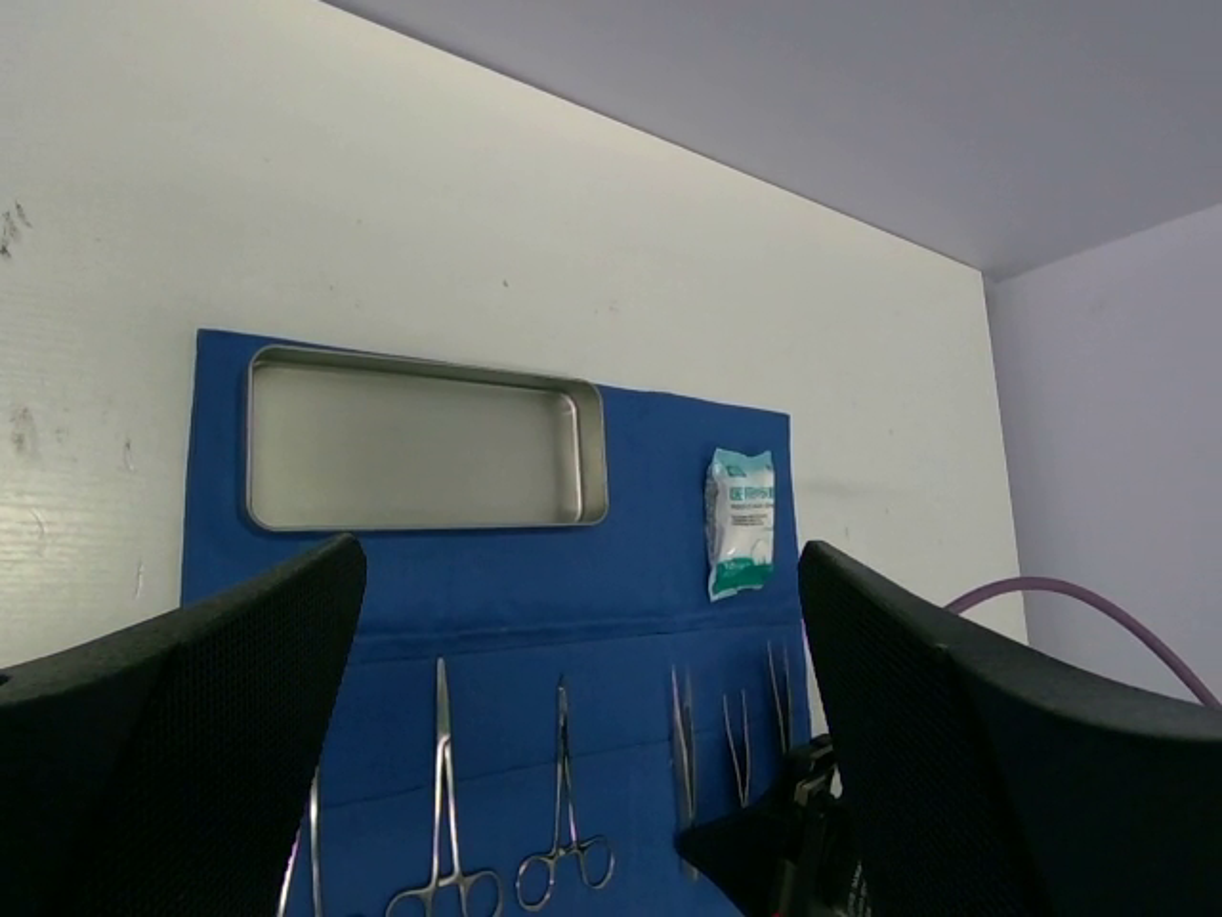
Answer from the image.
The vector from the tray seen at <411, 446> to the tweezers seen at <741, 782> has a length of 0.320 metres.
The tray seen at <411, 446> is approximately 0.094 metres in width.
Lengthwise, the tray seen at <411, 446> comes in at around 0.210 metres.
The longest visible dimension of the packet seen at <739, 522> is 0.097 metres.
In terms of distance to the camera, between the tweezers seen at <741, 782> and the clamps seen at <443, 738> the larger belongs to the tweezers.
